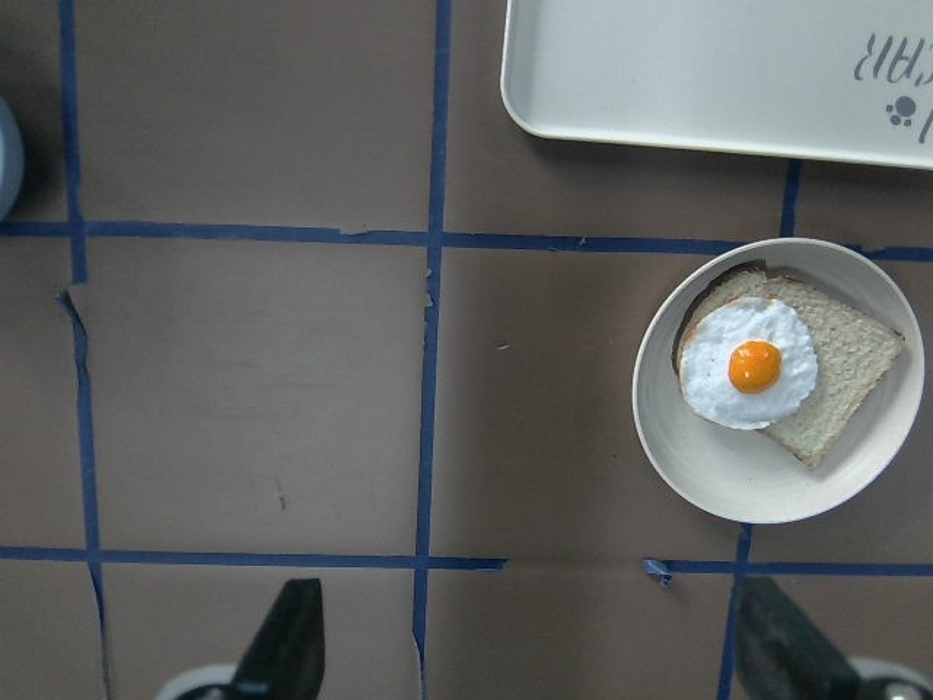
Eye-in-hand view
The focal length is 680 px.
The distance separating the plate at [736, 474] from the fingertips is 0.38 meters.
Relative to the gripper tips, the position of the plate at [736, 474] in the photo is higher.
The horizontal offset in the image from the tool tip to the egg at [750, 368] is 0.17 meters to the right.
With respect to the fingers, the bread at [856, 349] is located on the right.
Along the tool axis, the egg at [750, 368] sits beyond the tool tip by 0.29 meters.
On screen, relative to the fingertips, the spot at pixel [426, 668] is lower.
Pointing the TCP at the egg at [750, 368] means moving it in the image up.
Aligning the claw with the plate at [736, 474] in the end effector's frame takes 0.18 meters to the right and 0.07 meters down.
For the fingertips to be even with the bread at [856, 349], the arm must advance 0.31 meters.
